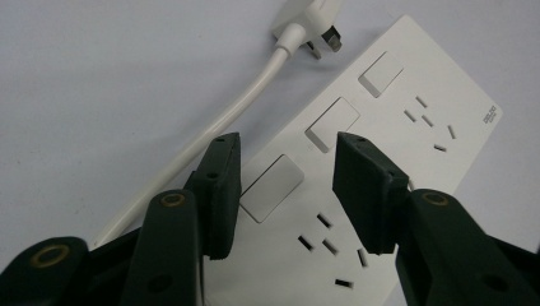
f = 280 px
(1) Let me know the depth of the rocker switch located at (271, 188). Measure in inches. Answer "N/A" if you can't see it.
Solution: 4.7
